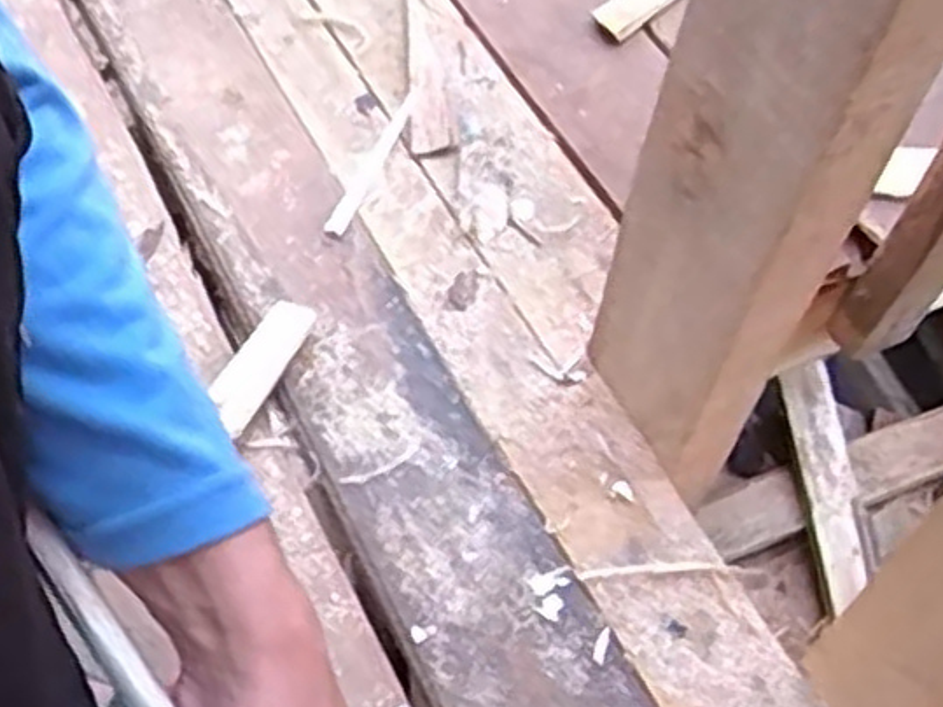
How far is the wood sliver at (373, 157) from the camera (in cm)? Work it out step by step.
Edges: (416, 95), (330, 236)
Actual size ≈ 10.0 cm
Size in pixels = √((416 − 330)² + (236 − 95)²) = 165 px
Focal length ≈ 1190 px
Depth = focal length × actual size / size in pixels = 1190 × 10.0 / 165 = 72.1 cm
